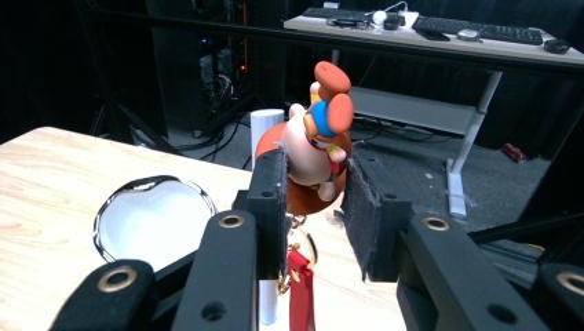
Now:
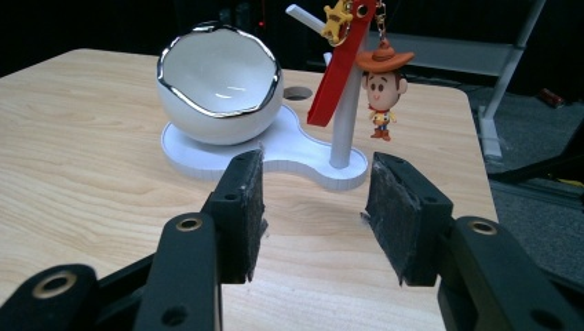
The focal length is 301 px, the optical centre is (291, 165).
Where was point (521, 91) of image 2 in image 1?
[486, 145]
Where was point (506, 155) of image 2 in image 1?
[470, 212]
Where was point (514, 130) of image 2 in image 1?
[479, 185]
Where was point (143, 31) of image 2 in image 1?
[123, 75]
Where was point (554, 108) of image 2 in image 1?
[516, 162]
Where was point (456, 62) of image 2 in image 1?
[425, 120]
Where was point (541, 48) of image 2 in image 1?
[504, 107]
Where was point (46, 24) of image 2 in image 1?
[20, 73]
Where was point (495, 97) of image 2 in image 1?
[461, 153]
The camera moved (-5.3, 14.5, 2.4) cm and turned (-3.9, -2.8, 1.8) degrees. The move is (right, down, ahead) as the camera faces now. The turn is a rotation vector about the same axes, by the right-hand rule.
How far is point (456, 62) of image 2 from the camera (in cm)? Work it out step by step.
In image 1: (425, 120)
Lens distortion: small
Without the rotation = (425, 120) rotated by (3.9, 2.8, -1.8) degrees = (443, 93)
Shift in y = 93 - 62 = 31 px
Pixels from centre = 93 - 165 = -72 px
Depth = (focal length × move down - pixels from centre × move ahead) / shift = (301 × 14.5 - (-72) × 2.4) / 31 = (4364.5 - (-172.8)) / 31 = 4537.3 / 31 = 146.4 cm
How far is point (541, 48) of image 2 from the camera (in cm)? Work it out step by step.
In image 1: (504, 107)
Lens distortion: small
Without the rotation = (504, 107) rotated by (3.9, 2.8, -1.8) degrees = (528, 76)
Shift in y = 76 - 48 = 28 px
Pixels from centre = 76 - 165 = -89 px
Depth = (focal length × move down - pixels from centre × move ahead) / shift = (301 × 14.5 - (-89) × 2.4) / 28 = (4364.5 - (-213.6)) / 28 = 4578.1 / 28 = 163.5 cm
